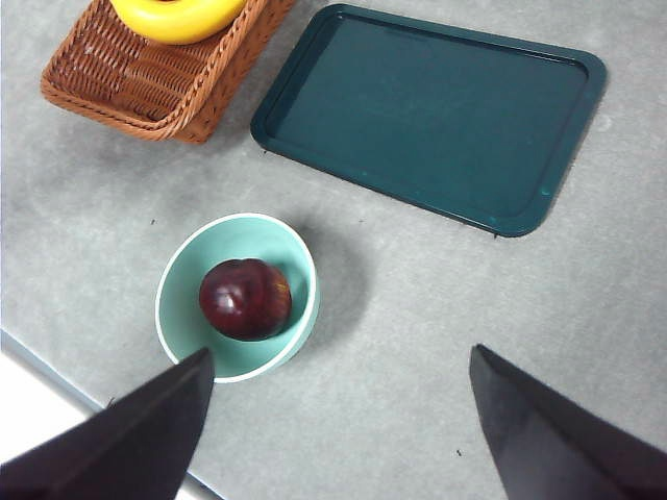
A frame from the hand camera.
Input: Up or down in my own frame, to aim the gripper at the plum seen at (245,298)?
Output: It's down in the gripper's frame.
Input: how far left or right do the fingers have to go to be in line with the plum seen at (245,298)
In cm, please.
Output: That's 6.6 centimetres left.
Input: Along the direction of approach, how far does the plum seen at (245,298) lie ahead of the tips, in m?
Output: 0.179 metres or so.
